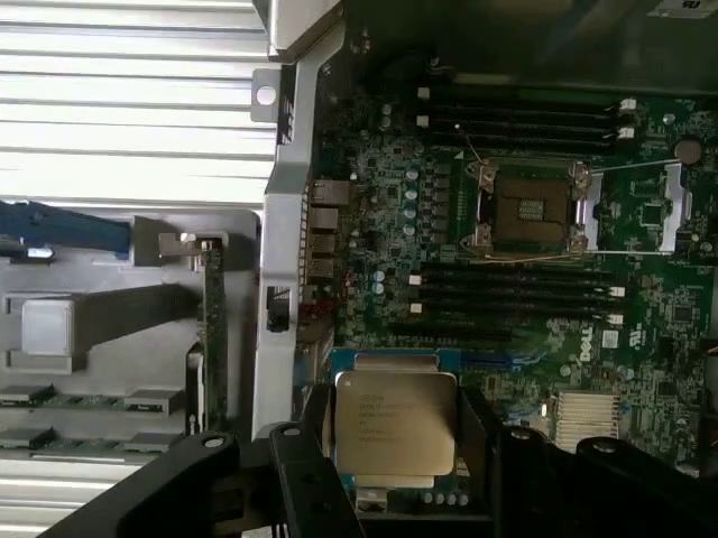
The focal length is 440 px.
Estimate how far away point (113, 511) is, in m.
0.07
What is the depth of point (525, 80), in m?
0.33
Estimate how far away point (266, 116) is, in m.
0.20
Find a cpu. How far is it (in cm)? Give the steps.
Pixel: (395, 424)
Endpoints: (394, 355), (394, 485)
Span in the image = 485 - 355 = 130 px
True span ≈ 3.9 cm
Depth = focal length · true span / span in the image = 440 · 3.9 / 130 = 13.2 cm
